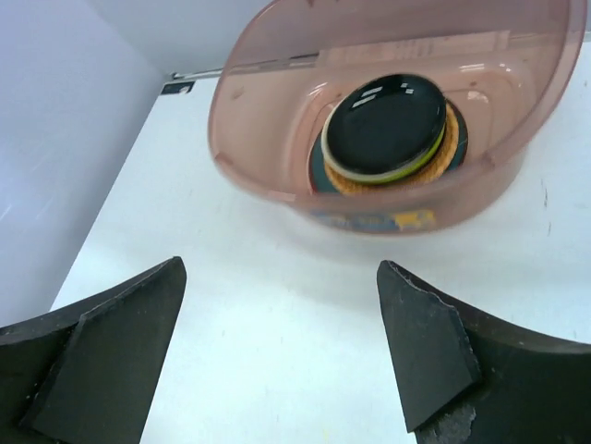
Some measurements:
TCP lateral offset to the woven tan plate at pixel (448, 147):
18.9 cm right
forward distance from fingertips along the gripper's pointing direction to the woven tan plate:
27.0 cm
